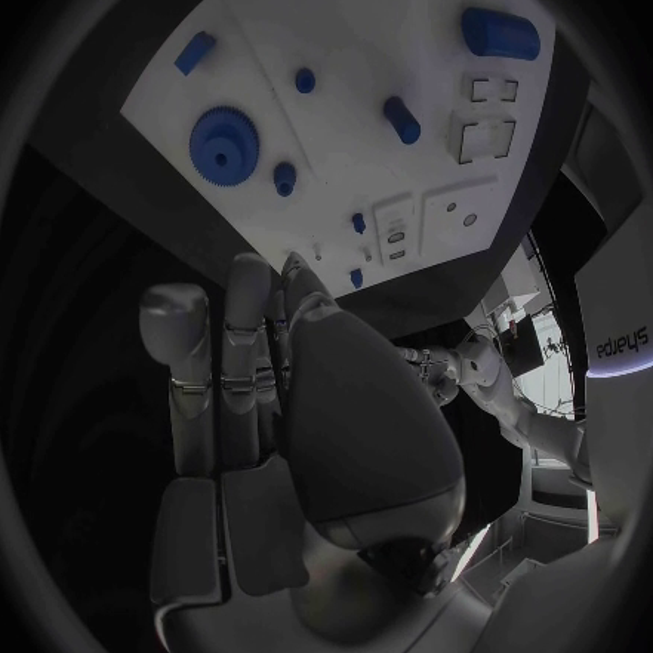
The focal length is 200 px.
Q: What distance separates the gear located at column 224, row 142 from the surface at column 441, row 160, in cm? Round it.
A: approximately 21 cm
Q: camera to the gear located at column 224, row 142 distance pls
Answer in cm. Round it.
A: approximately 12 cm
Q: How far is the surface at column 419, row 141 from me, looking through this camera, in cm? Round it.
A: approximately 15 cm
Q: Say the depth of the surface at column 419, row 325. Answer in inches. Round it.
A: approximately 25 in
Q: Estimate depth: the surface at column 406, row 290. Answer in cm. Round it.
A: approximately 42 cm
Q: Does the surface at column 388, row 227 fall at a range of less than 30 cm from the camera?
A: yep
